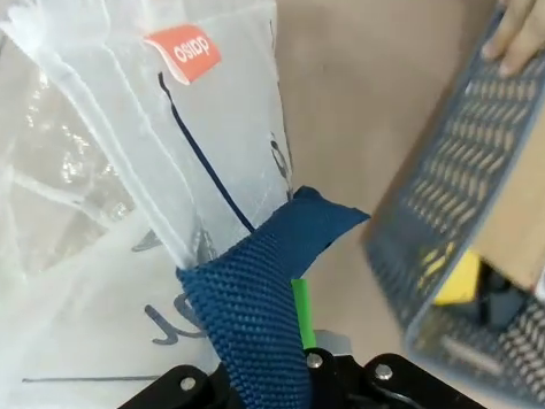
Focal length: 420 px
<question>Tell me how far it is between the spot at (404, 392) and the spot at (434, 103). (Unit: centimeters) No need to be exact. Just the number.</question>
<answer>30</answer>
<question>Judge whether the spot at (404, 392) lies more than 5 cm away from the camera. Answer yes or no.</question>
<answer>Yes</answer>
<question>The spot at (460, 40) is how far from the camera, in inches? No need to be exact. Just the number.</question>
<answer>13</answer>
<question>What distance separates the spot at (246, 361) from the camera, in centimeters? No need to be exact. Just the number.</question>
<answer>8</answer>
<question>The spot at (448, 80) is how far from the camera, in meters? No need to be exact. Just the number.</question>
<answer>0.33</answer>
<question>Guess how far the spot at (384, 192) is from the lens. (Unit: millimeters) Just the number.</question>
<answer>356</answer>
